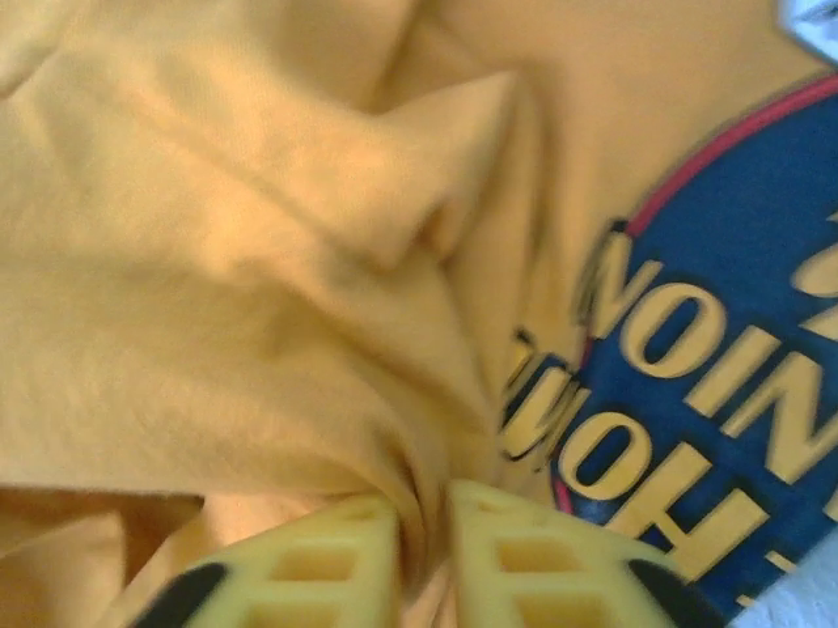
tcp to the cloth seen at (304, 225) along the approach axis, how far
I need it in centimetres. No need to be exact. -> 3 cm from the fingertips.
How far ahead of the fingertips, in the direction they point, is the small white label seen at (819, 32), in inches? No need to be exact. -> The small white label seen at (819, 32) is 2 in ahead.
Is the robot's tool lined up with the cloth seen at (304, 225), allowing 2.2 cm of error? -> no
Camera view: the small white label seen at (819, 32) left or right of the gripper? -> Right!
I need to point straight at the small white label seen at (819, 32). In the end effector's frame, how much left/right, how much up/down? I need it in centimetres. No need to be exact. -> In the tool frame, pointing the fingers straight at the small white label seen at (819, 32) calls for a shift of 8 cm to the right and 8 cm up.
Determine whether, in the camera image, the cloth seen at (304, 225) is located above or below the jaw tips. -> The cloth seen at (304, 225) appears above the jaw tips in the camera image.
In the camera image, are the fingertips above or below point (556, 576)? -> In the camera image, the fingertips are above point (556, 576).
